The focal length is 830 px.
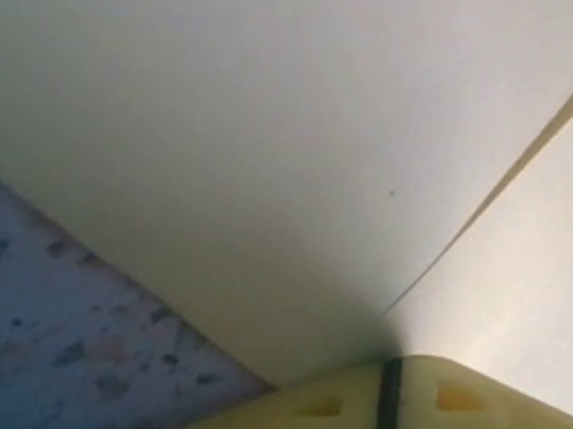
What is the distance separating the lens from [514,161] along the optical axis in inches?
3.58

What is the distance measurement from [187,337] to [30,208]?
20 millimetres

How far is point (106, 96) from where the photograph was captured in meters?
0.066

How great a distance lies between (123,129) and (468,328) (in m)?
0.051

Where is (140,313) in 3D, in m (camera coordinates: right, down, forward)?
(-0.013, 0.008, 0.076)

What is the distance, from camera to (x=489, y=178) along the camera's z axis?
90 millimetres

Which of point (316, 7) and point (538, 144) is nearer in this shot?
point (316, 7)

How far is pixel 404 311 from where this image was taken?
3.64 inches

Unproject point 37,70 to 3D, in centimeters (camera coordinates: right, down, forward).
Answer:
(-1.9, -1.1, 6.3)

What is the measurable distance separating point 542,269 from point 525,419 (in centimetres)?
3.0

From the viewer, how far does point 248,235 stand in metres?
0.078

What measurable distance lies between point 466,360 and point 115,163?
0.173 ft

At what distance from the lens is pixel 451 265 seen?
9.3cm

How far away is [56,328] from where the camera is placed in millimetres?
73

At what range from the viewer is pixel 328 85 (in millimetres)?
75

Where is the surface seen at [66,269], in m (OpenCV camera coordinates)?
(-0.018, 0.004, 0.071)

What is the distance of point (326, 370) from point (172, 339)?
0.062 ft

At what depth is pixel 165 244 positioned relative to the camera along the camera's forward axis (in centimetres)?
7.4

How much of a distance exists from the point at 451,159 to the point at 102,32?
4.0 cm
